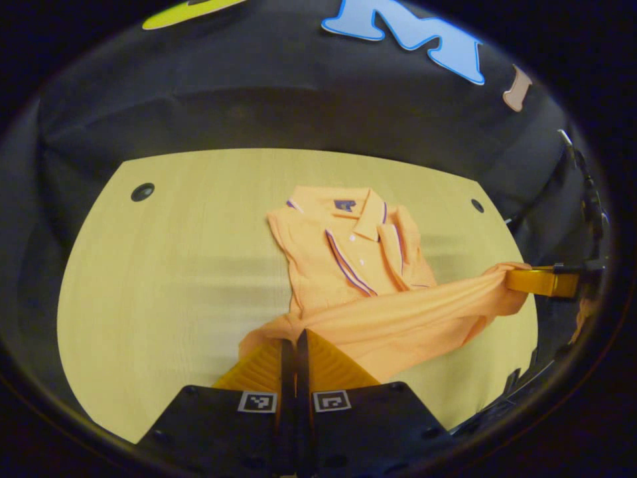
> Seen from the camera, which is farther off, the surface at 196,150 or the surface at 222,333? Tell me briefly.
The surface at 196,150 lies farther out.
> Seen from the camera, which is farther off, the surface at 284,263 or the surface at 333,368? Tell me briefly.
The surface at 284,263 lies farther out.
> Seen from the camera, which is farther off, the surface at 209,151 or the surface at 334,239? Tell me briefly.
The surface at 209,151 lies farther out.
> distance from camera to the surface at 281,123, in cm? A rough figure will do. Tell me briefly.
I'd estimate 40 cm.
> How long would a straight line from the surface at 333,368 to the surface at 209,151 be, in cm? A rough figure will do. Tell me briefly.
Best guess: 52 cm.
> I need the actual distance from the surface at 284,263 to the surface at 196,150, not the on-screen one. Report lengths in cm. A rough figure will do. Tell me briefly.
Close to 39 cm.
